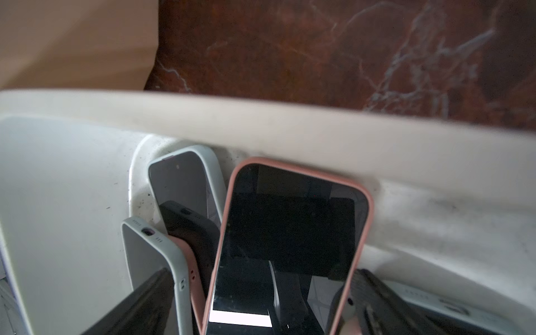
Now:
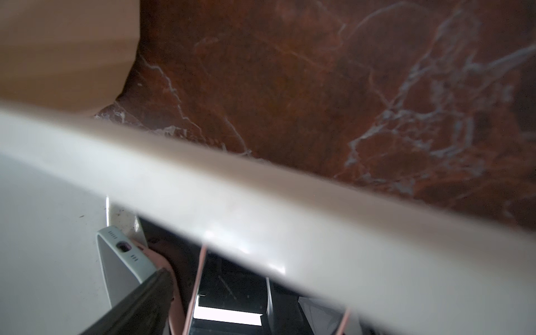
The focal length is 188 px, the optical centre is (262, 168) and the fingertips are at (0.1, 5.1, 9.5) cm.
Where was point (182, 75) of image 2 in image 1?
[196, 76]
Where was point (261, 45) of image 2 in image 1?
[265, 45]
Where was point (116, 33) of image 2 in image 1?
[140, 42]
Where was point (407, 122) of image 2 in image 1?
[393, 102]
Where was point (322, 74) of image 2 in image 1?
[319, 66]
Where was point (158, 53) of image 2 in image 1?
[174, 58]
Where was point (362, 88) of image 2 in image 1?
[353, 75]
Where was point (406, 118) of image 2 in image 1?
[392, 98]
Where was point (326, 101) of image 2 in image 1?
[323, 89]
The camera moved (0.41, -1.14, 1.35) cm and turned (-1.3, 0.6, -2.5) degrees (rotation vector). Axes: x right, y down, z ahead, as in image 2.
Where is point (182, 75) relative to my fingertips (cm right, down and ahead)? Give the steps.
In image 1: (196, 76)
Lens distortion: small
Without the rotation = (196, 76) rotated by (1.3, -0.6, 2.5) degrees = (197, 67)
Disparity in x = 197 - 182 = 15 px
Pixels from centre = 197 - 262 = -65 px
Depth = (focal length * move right - pixels from centre * move ahead) / disparity = (188 * 0.41 - (-65) * 1.35) / 15 = (77.08 - (-87.75)) / 15 = 164.83 / 15 = 11.0 cm
Right of the camera ~ -4.7 cm
Down from the camera ~ -5.1 cm
From the fingertips = (right, down, depth) - fingertips = (-4.7, -5.1, 11.0) - (0.1, 5.1, 9.5) = (-4.8, -10.2, 1.5) cm
If I closed now, would that point be between the fingertips? no
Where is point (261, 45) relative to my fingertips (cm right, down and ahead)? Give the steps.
In image 1: (265, 45)
Lens distortion: small
Without the rotation = (265, 45) rotated by (1.3, -0.6, 2.5) degrees = (269, 39)
Disparity in x = 269 - 261 = 8 px, too small to triangulate
Depth ~ 9.0 cm
Right of the camera ~ 0.0 cm
Down from the camera ~ -5.5 cm
From the fingertips = (right, down, depth) - fingertips = (0.0, -5.5, 9.0) - (0.1, 5.1, 9.5) = (-0.1, -10.6, -0.5) cm
If I closed now, would that point be between the fingertips? no
